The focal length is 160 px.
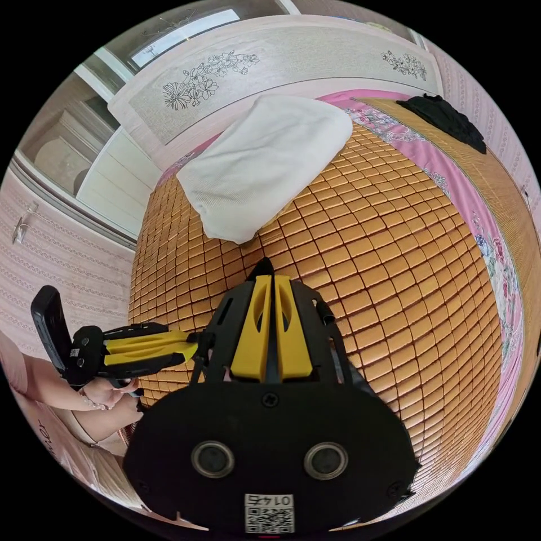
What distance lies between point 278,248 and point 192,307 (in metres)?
0.17

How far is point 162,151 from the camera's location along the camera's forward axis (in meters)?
0.45

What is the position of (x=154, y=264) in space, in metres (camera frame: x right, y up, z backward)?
(-0.292, 0.030, -0.326)

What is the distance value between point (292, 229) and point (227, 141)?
0.634ft

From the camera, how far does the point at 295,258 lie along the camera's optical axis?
0.697 ft

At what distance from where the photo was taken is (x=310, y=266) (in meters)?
0.20

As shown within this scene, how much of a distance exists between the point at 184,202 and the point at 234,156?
24.9cm

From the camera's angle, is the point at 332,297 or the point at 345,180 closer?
the point at 332,297

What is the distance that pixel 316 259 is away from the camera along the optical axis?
20.3 centimetres

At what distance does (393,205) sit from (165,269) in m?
0.45

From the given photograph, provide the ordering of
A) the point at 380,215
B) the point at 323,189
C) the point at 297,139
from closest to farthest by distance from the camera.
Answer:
the point at 297,139 < the point at 380,215 < the point at 323,189

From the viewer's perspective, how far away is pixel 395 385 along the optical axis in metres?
0.13

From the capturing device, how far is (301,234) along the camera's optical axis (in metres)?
0.22

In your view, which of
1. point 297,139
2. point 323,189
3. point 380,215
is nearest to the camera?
point 297,139

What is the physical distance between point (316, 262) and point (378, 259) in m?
0.08

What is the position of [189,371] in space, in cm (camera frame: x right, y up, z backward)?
(-13.8, -16.0, -21.5)

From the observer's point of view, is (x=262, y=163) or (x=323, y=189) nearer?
(x=262, y=163)

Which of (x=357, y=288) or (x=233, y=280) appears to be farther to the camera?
(x=233, y=280)

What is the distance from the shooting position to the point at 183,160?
0.51 metres

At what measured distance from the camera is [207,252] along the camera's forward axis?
270mm

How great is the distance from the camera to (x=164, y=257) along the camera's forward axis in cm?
31.7

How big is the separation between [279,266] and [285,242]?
0.124ft

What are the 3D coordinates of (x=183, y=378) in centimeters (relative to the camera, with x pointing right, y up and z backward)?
(-15.2, -17.8, -21.3)
